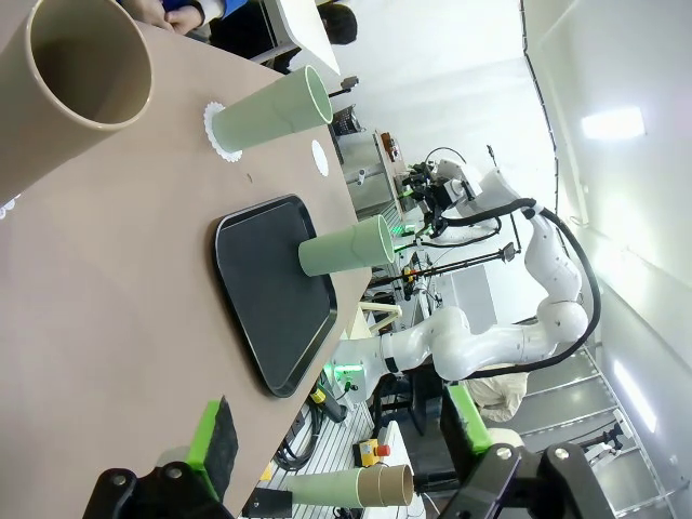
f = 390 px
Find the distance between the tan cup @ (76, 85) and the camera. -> 18.6 cm.
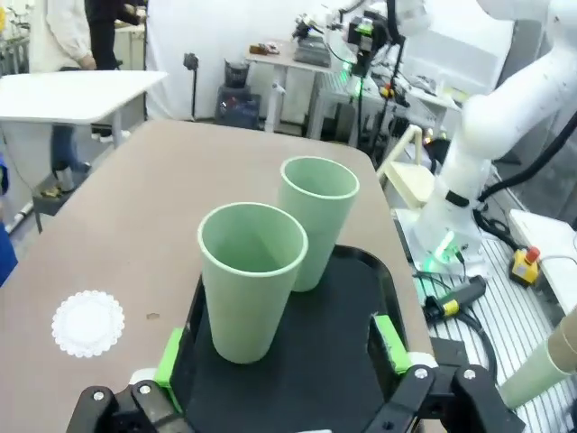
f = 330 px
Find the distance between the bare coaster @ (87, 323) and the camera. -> 32.2 cm.
